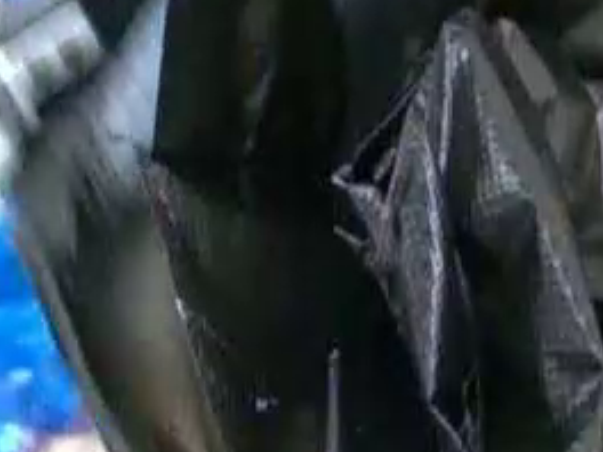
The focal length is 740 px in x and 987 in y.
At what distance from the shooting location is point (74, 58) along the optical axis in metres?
0.22

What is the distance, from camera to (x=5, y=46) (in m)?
0.22

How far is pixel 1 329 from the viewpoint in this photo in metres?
0.66

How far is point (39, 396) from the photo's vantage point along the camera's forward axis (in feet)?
2.22

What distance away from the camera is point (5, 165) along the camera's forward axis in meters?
0.22
